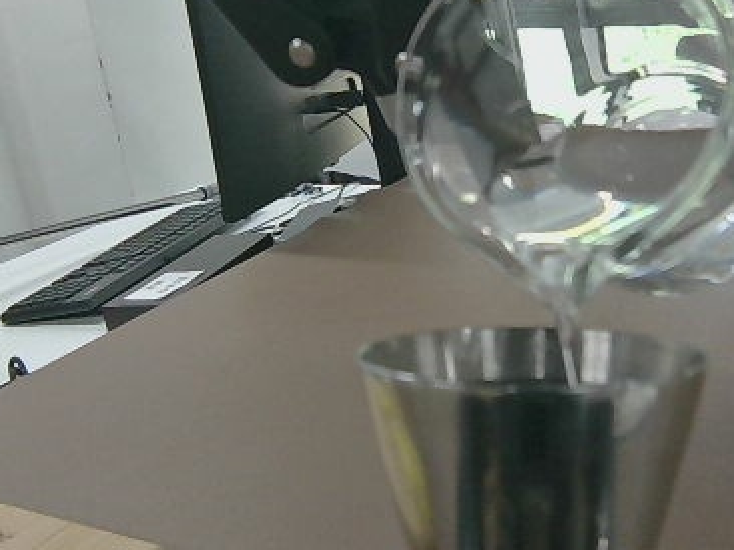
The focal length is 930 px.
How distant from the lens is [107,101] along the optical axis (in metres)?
2.405

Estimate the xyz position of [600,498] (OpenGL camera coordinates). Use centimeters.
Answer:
(2.7, -2.6, -10.7)

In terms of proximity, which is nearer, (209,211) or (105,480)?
(105,480)

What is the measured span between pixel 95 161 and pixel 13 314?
1.368 meters

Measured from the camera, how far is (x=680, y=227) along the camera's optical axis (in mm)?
159

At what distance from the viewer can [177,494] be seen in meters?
0.537

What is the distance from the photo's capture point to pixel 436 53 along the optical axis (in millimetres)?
148

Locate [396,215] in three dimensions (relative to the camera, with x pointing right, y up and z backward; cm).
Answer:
(3.2, 6.4, -101.3)

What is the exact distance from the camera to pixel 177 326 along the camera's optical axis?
800mm

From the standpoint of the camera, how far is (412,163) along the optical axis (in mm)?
162

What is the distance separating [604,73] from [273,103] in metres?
0.918

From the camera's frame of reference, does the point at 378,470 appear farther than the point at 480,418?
Yes

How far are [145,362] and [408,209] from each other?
1.258 ft

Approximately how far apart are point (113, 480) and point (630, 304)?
1.201 ft

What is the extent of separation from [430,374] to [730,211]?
0.070 meters

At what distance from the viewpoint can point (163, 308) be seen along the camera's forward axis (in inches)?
33.29

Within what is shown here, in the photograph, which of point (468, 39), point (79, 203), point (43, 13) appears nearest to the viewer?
point (468, 39)

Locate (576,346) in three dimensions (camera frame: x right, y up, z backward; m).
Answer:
(0.033, -0.011, -0.144)

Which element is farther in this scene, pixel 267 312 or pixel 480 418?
pixel 267 312

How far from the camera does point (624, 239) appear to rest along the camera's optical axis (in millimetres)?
156

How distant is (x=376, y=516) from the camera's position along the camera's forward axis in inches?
18.89

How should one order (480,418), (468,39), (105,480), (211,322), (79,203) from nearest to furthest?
(480,418)
(468,39)
(105,480)
(211,322)
(79,203)

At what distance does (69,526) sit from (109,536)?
2.8 cm
